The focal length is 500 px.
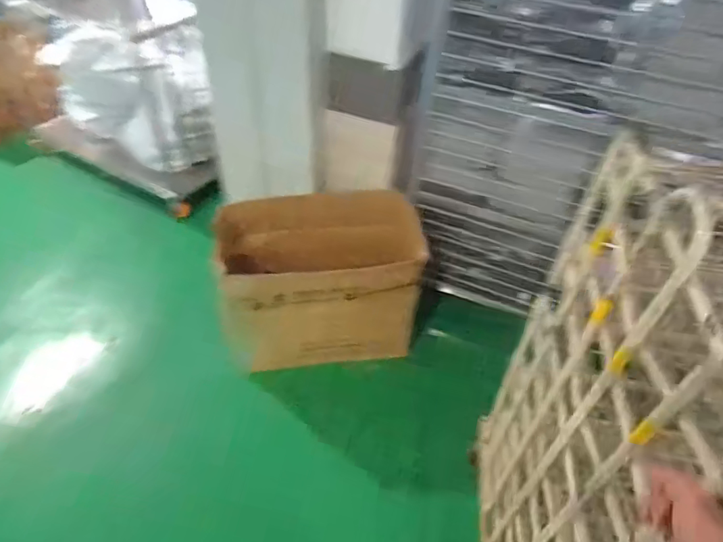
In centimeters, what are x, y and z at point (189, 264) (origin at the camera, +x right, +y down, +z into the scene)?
(-90.0, -3.4, 261.9)

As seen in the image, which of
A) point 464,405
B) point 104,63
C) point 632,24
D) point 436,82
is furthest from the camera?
point 104,63

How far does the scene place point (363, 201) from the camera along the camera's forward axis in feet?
6.18

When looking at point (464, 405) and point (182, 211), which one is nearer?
point (464, 405)

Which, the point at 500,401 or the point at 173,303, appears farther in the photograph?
the point at 173,303

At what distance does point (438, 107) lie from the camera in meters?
1.66

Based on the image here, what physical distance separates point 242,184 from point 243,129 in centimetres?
22.8

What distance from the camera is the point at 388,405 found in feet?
6.45

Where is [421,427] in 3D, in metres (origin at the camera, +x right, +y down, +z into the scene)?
(0.237, 0.619, 1.982)

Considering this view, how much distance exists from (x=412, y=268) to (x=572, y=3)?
3.155 feet

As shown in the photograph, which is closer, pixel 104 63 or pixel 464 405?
pixel 464 405

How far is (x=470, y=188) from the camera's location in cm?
177.3

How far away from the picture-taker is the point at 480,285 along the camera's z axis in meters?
1.99

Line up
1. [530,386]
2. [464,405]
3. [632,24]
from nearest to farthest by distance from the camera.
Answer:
[530,386], [632,24], [464,405]

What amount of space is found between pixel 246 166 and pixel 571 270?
1.52 metres

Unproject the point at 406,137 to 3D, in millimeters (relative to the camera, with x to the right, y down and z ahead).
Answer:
(159, -473, 1773)

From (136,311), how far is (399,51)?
69.04 inches

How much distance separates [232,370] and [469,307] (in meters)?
0.98

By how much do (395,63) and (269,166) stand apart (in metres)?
0.67

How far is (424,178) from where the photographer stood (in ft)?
5.98

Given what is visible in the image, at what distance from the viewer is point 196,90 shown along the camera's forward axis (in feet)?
8.12

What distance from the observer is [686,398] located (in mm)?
524

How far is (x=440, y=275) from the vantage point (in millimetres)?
2103
